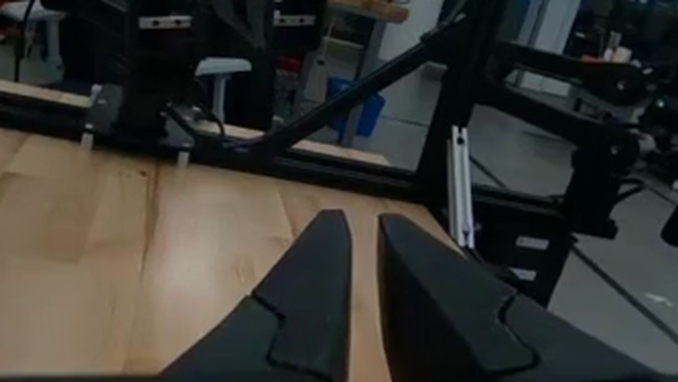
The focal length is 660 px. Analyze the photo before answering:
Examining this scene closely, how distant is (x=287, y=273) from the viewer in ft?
0.269

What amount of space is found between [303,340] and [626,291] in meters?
3.220

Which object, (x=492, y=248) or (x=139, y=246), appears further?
(x=492, y=248)

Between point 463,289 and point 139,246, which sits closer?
point 463,289

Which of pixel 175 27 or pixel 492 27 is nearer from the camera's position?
pixel 175 27

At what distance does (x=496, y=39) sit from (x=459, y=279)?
30.84 inches

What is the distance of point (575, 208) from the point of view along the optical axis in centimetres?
92.4

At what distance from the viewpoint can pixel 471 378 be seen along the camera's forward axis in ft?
0.217

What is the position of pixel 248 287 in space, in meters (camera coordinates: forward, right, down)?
(0.538, -0.074, 0.077)

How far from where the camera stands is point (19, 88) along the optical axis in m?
0.805

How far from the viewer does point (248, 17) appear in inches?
22.47

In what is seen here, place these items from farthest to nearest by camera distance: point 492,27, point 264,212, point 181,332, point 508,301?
point 492,27
point 264,212
point 181,332
point 508,301

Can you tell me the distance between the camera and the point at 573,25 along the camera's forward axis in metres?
5.159

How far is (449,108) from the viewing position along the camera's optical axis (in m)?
0.832

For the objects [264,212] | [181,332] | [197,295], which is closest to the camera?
[181,332]

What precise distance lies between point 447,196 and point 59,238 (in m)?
0.487

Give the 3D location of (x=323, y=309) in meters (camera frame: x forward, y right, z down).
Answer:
(0.073, -0.002, 0.013)

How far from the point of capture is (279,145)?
82.1cm

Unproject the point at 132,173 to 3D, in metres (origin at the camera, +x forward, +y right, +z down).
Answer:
(0.685, -0.219, -0.018)

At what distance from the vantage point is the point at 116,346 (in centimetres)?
41.2

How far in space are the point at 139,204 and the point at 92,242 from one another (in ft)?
0.332

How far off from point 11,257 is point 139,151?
0.973 ft

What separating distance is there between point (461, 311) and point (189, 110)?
2.609 feet
